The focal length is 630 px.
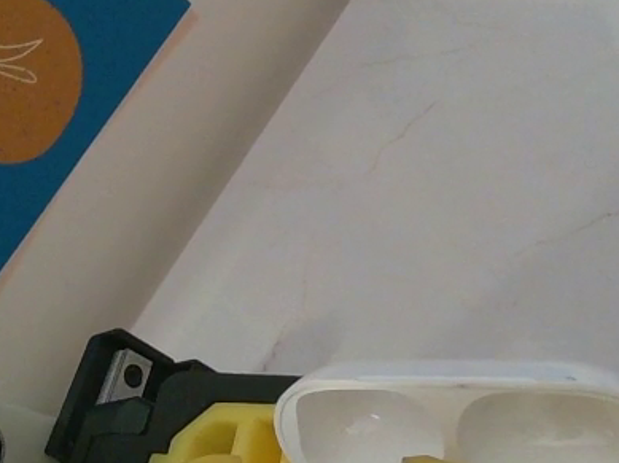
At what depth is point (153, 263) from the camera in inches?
29.02

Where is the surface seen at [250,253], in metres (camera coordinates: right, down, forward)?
(-0.058, 0.023, 0.623)

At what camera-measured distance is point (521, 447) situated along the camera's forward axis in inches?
3.44

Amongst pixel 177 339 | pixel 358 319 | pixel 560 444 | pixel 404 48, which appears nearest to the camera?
pixel 560 444

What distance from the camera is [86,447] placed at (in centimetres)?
13.8

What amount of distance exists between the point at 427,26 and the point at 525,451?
2.051 feet

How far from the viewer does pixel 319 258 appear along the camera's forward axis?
568 millimetres

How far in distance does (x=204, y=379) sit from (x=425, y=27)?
1.945ft

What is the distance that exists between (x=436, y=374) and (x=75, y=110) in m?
0.618

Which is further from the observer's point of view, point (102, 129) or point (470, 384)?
point (102, 129)

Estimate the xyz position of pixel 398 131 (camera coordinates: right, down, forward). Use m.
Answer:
(0.084, -0.094, 0.596)

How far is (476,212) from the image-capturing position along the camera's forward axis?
1.629 feet

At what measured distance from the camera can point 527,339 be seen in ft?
1.369

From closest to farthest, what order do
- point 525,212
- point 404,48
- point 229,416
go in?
point 229,416, point 525,212, point 404,48

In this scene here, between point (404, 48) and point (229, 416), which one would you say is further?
point (404, 48)

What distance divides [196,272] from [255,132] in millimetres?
216

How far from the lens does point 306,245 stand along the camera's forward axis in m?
0.585

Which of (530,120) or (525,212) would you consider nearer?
(525,212)

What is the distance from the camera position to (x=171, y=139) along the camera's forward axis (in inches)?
28.10

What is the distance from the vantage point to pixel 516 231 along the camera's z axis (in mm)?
467

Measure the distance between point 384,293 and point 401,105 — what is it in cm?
20.5

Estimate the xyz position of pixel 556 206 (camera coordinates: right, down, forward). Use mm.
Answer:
(182, -19, 460)

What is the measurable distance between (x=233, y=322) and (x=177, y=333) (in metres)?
0.072
